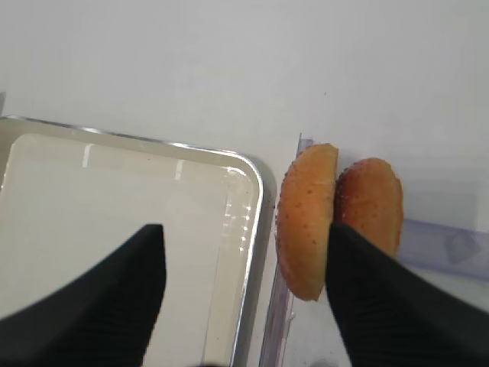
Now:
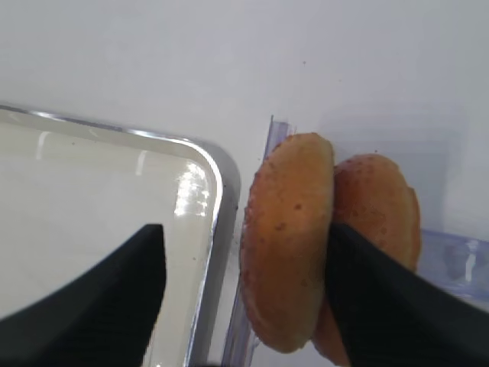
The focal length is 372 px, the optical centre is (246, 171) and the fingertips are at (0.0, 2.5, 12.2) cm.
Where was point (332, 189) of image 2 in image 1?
[334, 179]
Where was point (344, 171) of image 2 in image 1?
[351, 170]
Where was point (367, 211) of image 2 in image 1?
[365, 195]
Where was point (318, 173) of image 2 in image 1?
[325, 168]
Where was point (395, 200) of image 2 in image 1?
[384, 186]
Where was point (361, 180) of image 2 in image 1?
[361, 175]
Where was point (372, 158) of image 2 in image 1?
[370, 160]
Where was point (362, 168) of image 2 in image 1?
[362, 167]
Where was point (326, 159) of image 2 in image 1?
[331, 159]
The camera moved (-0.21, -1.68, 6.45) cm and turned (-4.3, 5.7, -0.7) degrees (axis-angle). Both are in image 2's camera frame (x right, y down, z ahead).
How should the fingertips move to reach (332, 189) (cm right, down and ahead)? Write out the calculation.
In image 1: (334, 179)
Lens distortion: small
Corrected for the turn = (334, 179) rotated by (4.3, -5.7, 0.7) degrees = (296, 152)
Parallax in y = 152 - 189 = -37 px
Pixels from centre = 152 - 171 = -19 px
Depth = (focal length * move down - pixels from centre * move ahead) / parallax = (372 * (-1.68) - (-19) * 6.45) / (-37) = (-624.96 - (-122.55)) / (-37) = -502.41 / (-37) = 13.6 cm
Right of the camera = (x - centre x) * depth / focal length = (332 - 246) * 13.6 / 372 = 3.1 cm
Down from the camera = (y - centre y) * depth / focal length = (189 - 171) * 13.6 / 372 = 0.7 cm
From the fingertips = (right, down, depth) - fingertips = (3.1, 0.7, 13.6) - (0.0, 2.5, 12.2) = (3.1, -1.8, 1.4) cm
If I closed now, would that point be between the fingertips? no
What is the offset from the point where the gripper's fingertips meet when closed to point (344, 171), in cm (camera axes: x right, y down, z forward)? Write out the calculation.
In image 1: (351, 170)
Lens distortion: small
Corrected for the turn = (351, 170) rotated by (4.3, -5.7, 0.7) degrees = (312, 143)
Parallax in x = 312 - 344 = -32 px
Pixels from centre = 312 - 246 = 66 px
Depth = (focal length * move right - pixels from centre * move ahead) / parallax = (372 * (-0.21) - 66 * 6.45) / (-32) = (-78.12 - 425.7) / (-32) = -503.82 / (-32) = 15.7 cm
Right of the camera = (x - centre x) * depth / focal length = (344 - 246) * 15.7 / 372 = 4.1 cm
Down from the camera = (y - centre y) * depth / focal length = (171 - 171) * 15.7 / 372 = 0.0 cm
From the fingertips = (right, down, depth) - fingertips = (4.1, 0.0, 15.7) - (0.0, 2.5, 12.2) = (4.1, -2.5, 3.5) cm
If I closed now, would that point be between the fingertips? no
